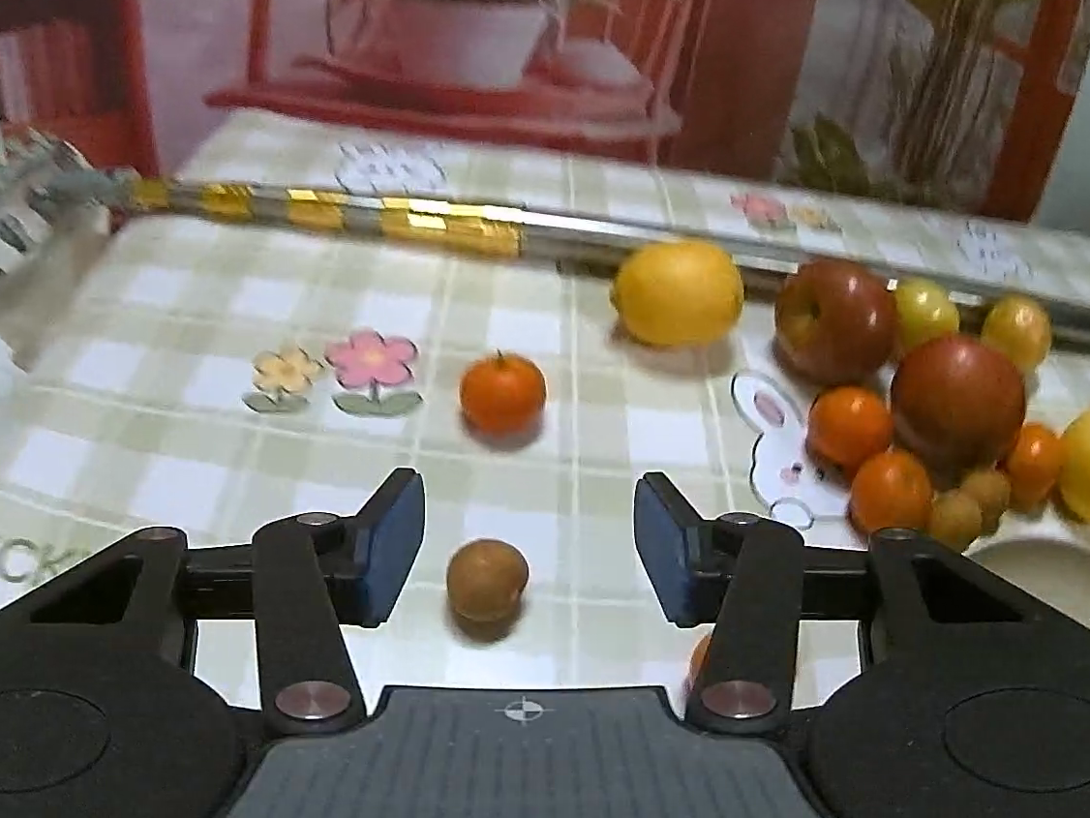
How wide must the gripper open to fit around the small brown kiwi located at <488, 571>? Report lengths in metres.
Around 0.026 metres, I'd say.
